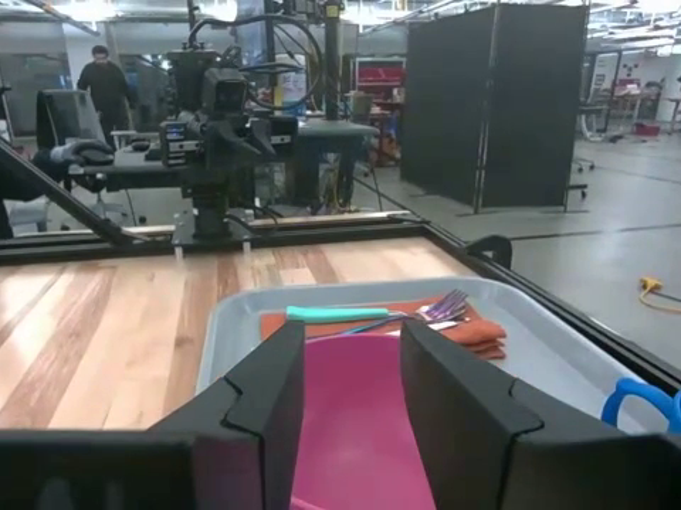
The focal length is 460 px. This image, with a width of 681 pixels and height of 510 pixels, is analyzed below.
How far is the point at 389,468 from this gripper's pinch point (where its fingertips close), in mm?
228

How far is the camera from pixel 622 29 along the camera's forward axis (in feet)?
16.577

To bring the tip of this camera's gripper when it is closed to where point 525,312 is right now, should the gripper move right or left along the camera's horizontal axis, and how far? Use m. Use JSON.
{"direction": "right", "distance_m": 0.199}

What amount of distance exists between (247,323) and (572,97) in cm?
437.2

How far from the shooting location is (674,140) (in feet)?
18.276

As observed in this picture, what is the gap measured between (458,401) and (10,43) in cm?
487.4

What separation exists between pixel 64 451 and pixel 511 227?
4096 millimetres

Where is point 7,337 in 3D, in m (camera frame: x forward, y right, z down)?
(0.462, -0.355, 0.089)

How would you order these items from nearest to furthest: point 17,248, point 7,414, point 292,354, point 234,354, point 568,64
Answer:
1. point 292,354
2. point 7,414
3. point 234,354
4. point 17,248
5. point 568,64

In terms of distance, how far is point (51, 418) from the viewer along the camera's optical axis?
347mm

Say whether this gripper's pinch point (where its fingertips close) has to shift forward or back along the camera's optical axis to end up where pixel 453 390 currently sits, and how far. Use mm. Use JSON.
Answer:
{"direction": "back", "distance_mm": 33}

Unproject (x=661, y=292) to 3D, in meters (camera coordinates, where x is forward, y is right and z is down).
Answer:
(2.715, 1.810, 0.213)

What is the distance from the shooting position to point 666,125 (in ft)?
18.161

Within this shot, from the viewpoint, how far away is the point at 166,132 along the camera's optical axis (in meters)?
0.522

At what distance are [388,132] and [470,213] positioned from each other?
61.63 inches

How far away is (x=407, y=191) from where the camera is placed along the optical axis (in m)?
5.016

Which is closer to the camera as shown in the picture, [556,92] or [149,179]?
[149,179]

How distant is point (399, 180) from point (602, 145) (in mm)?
2549

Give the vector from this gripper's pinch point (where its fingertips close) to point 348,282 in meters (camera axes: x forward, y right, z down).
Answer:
(0.467, 0.006, 0.015)

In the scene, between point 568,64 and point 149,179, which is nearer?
point 149,179

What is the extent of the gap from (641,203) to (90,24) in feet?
16.991

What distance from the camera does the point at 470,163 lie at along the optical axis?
430.8 cm

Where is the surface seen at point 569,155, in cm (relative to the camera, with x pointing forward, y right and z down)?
(426.8, 204.5, -89.7)

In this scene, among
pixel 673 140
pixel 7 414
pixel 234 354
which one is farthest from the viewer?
pixel 673 140

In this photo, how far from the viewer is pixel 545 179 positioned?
4.329m

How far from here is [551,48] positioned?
389.8cm

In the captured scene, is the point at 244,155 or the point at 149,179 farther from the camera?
the point at 149,179
